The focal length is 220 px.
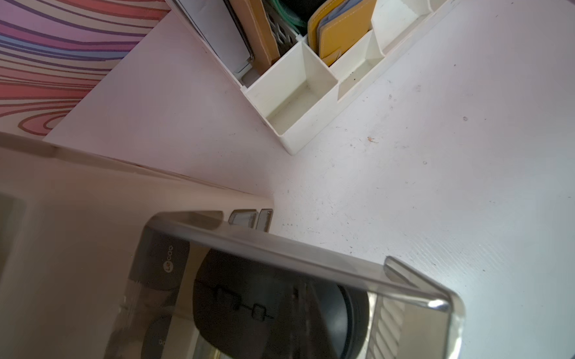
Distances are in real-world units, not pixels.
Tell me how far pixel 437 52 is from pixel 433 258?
0.27m

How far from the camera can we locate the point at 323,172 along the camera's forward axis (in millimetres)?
305

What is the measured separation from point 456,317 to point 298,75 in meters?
0.27

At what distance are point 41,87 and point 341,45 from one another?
0.46 metres

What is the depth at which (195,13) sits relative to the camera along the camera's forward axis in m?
0.22

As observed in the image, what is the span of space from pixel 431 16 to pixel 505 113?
156 mm

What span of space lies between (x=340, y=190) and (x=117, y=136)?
358 mm

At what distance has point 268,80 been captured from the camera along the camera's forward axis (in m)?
0.25

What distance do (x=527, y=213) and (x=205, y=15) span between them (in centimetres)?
43.7

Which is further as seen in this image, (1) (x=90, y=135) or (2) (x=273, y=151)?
(1) (x=90, y=135)

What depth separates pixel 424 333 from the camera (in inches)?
3.57

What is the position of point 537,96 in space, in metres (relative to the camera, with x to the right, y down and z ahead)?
(0.332, -0.103, 0.274)

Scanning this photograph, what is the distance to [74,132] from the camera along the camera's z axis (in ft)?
1.22

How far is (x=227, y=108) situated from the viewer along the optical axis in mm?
337

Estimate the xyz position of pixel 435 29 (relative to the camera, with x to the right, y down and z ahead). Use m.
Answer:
(0.215, -0.205, 0.303)

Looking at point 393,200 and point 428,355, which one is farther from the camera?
point 393,200

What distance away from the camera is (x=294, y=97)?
1.029ft

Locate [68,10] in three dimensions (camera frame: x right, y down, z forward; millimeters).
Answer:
(-305, -222, 311)

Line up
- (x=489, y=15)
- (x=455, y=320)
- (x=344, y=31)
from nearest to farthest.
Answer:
(x=455, y=320), (x=344, y=31), (x=489, y=15)

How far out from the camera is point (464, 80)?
29.0 centimetres

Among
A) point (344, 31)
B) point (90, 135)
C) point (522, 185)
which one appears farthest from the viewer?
point (90, 135)

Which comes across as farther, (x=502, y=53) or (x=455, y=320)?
(x=502, y=53)

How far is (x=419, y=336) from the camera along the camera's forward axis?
0.305 feet
